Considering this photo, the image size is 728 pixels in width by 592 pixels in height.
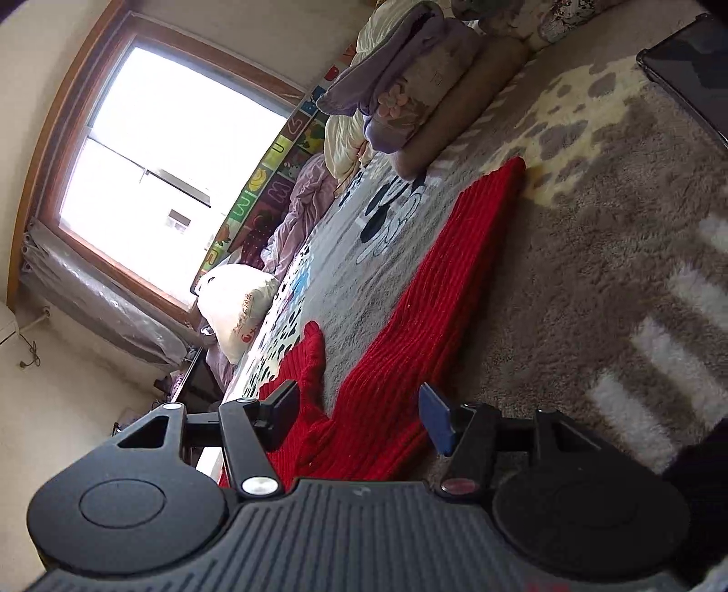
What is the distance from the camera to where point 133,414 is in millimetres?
1899

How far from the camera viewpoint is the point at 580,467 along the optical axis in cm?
5.4

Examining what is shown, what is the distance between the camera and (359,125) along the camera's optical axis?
0.911 m

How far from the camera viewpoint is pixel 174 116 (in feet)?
5.113

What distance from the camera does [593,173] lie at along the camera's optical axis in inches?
5.15

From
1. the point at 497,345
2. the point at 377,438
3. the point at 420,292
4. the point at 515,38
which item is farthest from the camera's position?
the point at 515,38

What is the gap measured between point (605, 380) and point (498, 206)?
0.121 m

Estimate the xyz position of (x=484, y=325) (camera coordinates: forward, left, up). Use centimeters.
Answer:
(16.0, -6.2, -0.9)

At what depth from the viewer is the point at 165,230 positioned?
181.4 centimetres

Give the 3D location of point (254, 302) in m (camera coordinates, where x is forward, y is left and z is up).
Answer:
(1.202, 0.387, 0.019)

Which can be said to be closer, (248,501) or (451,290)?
(248,501)

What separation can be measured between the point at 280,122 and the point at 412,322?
1864mm

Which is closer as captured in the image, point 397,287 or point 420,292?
point 420,292

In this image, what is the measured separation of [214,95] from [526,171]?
2.014 metres

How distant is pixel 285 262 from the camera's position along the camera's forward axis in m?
1.372

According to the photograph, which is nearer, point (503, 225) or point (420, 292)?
point (503, 225)

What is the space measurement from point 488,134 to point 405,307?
0.201 m

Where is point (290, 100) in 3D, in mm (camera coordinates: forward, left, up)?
(1544, 371, 1105)

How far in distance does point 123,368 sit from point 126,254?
860 mm

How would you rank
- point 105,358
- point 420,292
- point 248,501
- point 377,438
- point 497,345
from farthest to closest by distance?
point 105,358
point 420,292
point 377,438
point 497,345
point 248,501

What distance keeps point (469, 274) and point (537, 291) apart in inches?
1.59

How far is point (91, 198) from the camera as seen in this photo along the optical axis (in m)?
1.642

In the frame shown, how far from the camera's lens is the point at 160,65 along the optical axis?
1387 mm
